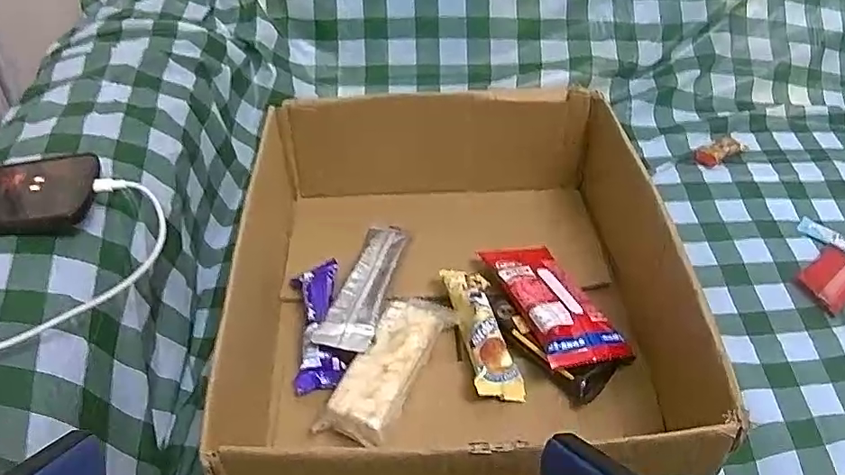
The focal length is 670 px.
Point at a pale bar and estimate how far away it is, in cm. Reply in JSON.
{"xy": [382, 372], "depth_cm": 42.8}
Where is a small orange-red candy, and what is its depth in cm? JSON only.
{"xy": [717, 150], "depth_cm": 61.3}
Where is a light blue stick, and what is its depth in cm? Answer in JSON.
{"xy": [842, 243], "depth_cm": 50.4}
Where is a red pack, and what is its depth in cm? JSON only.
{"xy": [554, 309], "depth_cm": 44.5}
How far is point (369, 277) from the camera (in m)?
0.504
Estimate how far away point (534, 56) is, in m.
0.732
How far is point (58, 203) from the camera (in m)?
0.424
